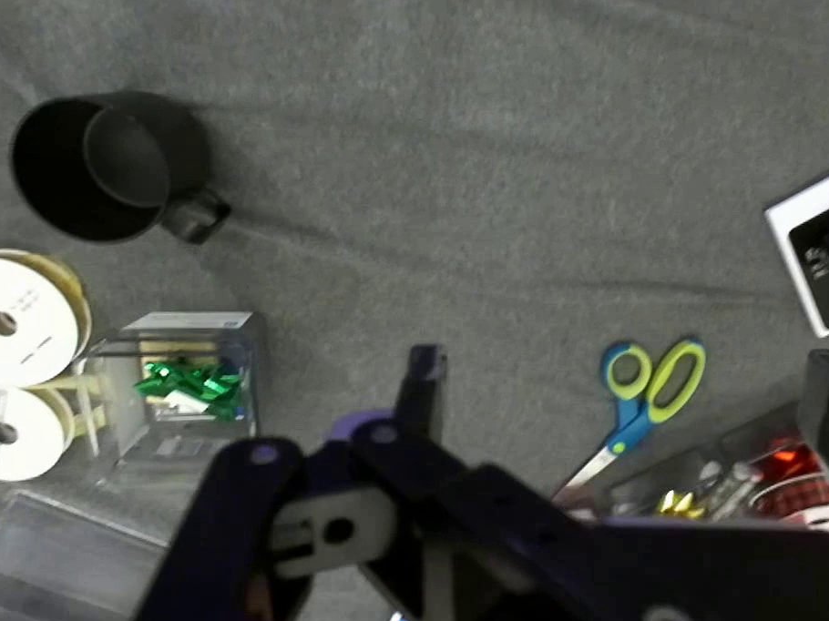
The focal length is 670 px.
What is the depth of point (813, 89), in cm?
50.1
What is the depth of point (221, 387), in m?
0.432
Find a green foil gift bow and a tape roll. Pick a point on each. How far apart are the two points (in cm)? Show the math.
Green foil gift bow: at (209, 385), depth ≈ 43.2 cm
Tape roll: at (6, 435), depth ≈ 51.6 cm
Difference across the image ≈ 20.0 cm
Depth difference = 51.6 - 43.2 = 8.4 cm
Distance = sqrt(difference across the image^2 + depth difference^2) = sqrt(20.0^2 + 8.4^2) = 21.7 cm
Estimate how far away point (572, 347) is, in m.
0.557
